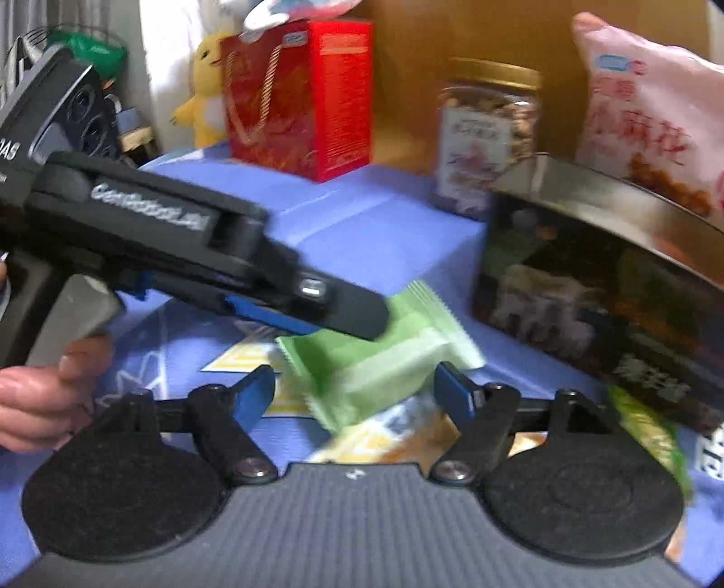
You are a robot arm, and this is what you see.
Find the distance between the point at (x=305, y=488) and the camera. Use centimetres. No need to be exact.
5
Find the distance between the dark box near (x=588, y=308) and the camera. Use centimetres. No need to be exact.
14
Find the distance between the point at (x=304, y=307) and the camera. Use centimetres. No need to be exact.
11
